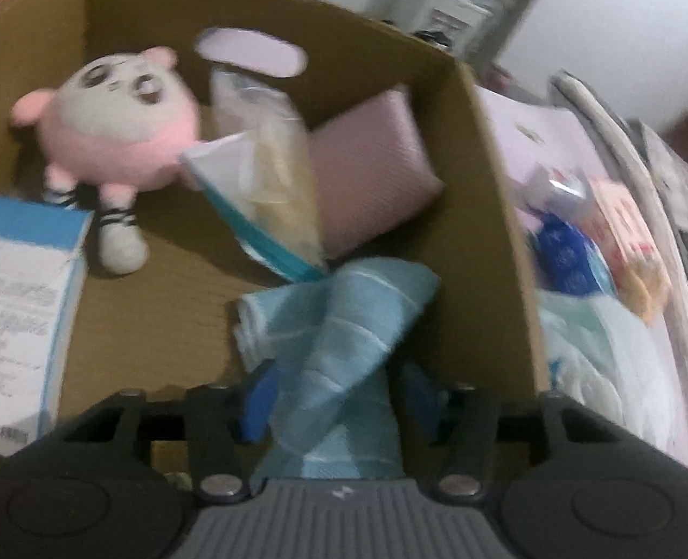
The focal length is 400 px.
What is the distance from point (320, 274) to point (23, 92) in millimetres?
215

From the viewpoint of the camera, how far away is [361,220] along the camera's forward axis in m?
0.227

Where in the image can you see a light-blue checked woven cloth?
(338, 316)

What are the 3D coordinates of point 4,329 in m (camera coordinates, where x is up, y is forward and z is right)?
(-0.024, 0.133, -0.155)

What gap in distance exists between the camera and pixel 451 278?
0.632ft

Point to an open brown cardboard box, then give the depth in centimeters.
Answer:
(494,208), 17.6 centimeters

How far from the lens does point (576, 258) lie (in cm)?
31.8

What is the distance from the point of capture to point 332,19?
8.61 inches

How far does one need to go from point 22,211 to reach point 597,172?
0.681 meters

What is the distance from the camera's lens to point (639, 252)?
14.85 inches

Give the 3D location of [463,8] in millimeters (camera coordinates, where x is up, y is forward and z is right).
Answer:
(1037, 1230, 459)

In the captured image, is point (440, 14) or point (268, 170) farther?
point (440, 14)

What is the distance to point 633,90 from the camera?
175.2 cm

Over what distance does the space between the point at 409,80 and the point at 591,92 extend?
608mm

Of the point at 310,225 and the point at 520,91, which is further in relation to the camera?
the point at 520,91

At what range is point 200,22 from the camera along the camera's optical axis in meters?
0.216

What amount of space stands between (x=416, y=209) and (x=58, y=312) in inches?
7.63

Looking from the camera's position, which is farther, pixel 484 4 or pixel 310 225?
pixel 484 4

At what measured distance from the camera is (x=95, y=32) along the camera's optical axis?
0.677 ft
